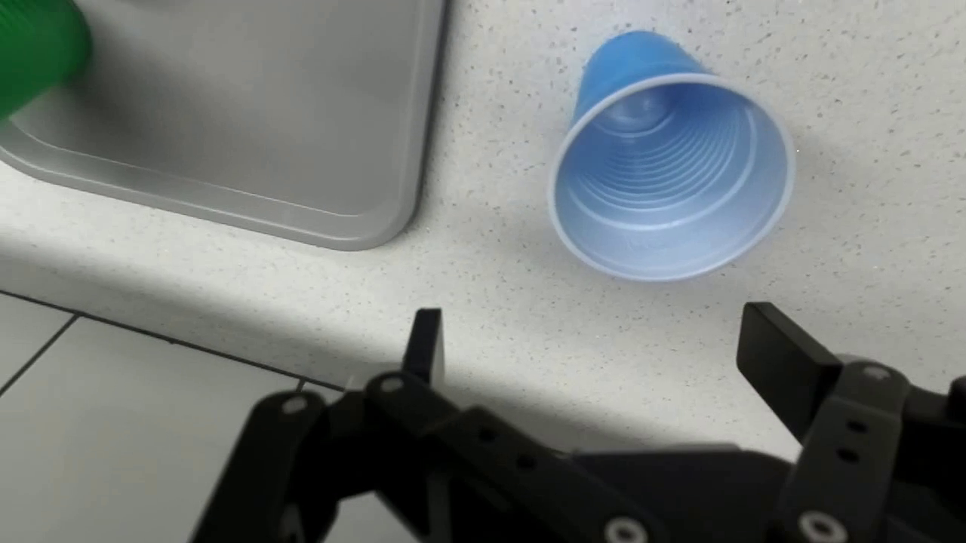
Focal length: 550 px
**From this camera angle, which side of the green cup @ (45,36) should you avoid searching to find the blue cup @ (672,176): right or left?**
left

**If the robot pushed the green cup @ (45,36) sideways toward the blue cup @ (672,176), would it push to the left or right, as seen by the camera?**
right

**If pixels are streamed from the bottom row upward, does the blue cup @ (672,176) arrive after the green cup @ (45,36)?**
no

